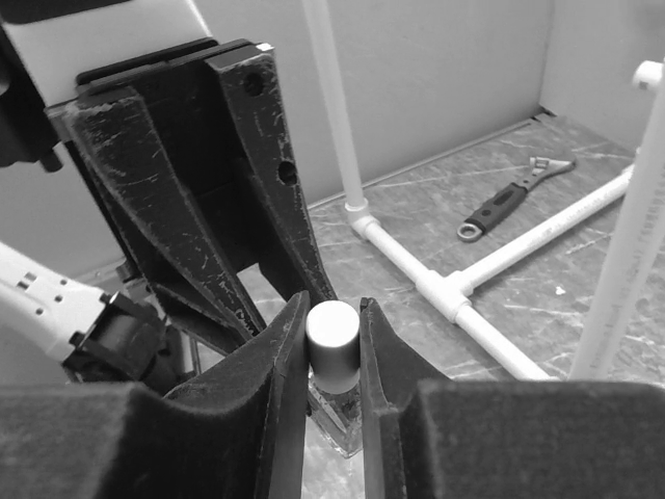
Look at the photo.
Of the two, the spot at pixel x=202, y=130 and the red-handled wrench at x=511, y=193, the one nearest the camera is the spot at pixel x=202, y=130.
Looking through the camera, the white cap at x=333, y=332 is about 0.108 m away.
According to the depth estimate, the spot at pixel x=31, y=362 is 0.627 m from the camera.
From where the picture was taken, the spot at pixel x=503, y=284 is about 0.552 m away.
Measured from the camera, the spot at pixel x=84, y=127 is 0.130 m away.
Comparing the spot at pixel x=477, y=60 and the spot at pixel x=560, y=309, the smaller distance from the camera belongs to the spot at pixel x=560, y=309.
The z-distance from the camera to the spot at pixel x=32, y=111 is 0.228 m.
